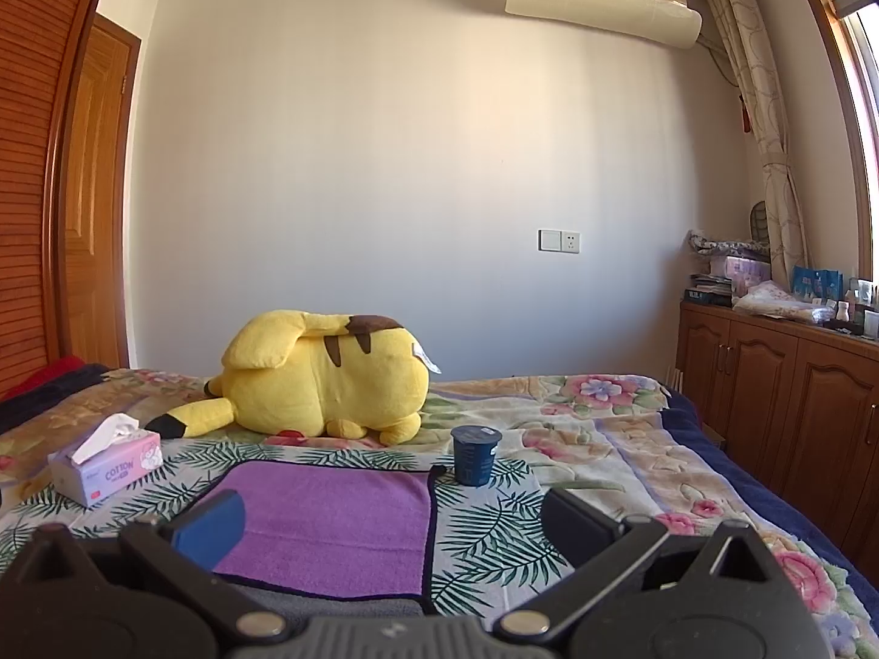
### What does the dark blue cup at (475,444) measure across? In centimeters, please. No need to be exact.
Somewhere near 5 cm.

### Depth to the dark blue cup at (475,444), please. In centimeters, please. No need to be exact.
About 56 cm from the camera.

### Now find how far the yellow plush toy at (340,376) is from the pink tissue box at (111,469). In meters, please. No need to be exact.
Roughly 0.41 m in a straight line.

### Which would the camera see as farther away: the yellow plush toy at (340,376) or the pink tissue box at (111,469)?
The yellow plush toy, I'd say.

